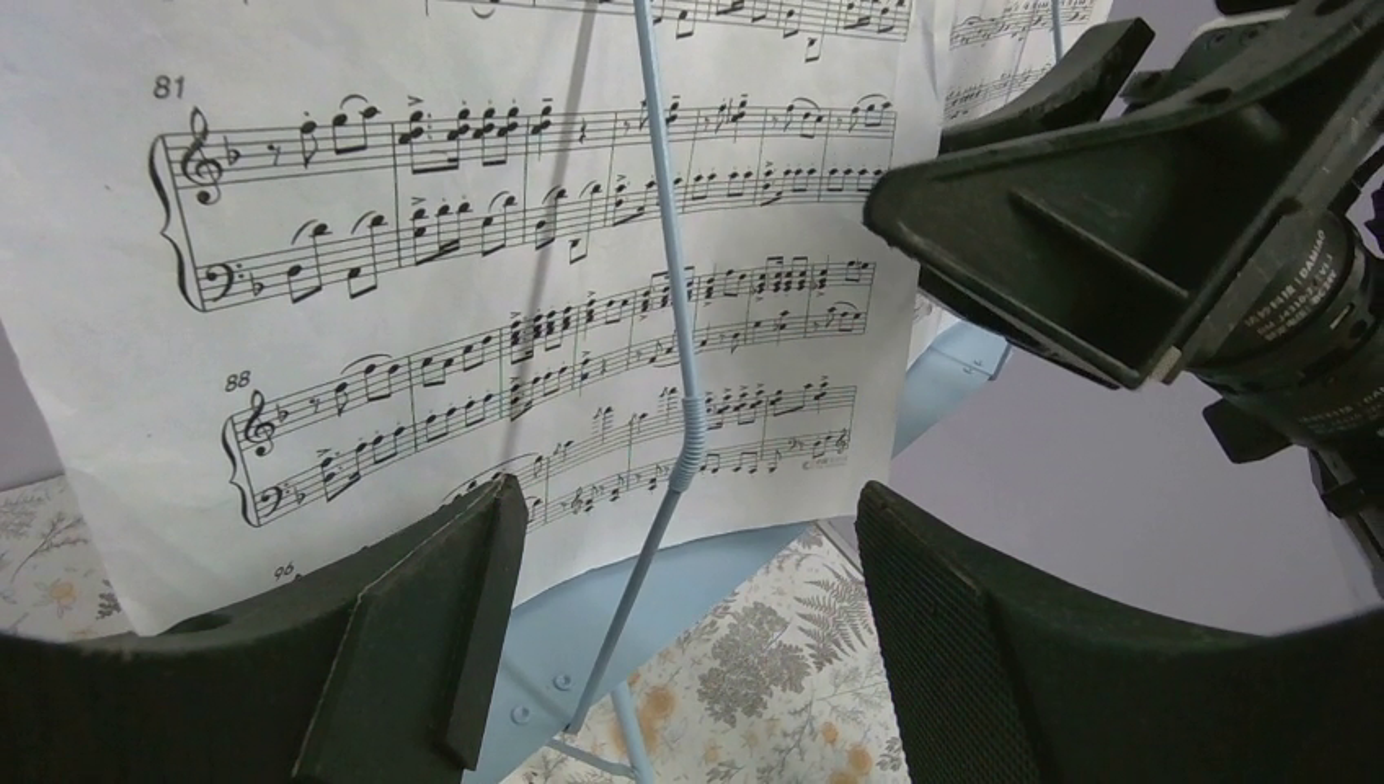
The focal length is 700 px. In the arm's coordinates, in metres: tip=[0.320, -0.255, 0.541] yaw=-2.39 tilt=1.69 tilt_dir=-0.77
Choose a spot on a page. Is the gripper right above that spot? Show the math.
Page: at (333, 293)
Spot straight below the gripper: (590, 636)
Gap right in the image ≈ -0.072 m
Gap up in the image ≈ -0.002 m
Image right, in the arm's axes = (cos(yaw), sin(yaw)) = (cos(-2.39), sin(-2.39)) = (-0.731, -0.683)
Image up, in the arm's axes = (-sin(yaw), cos(yaw)) = (0.683, -0.731)
Move = gap right × image right + gap up × image up = -0.072 × (-0.731, -0.683) + (-0.002) × (0.683, -0.731) = (0.051, 0.051) m
Goal = tip + move = (0.320, -0.255) + (0.051, 0.051) = (0.371, -0.204) m
Distance to move = √(0.051² + 0.051²) = 0.072 m
Lined up (within 0.02 m)? 0.072 ≥ 0.02, so no
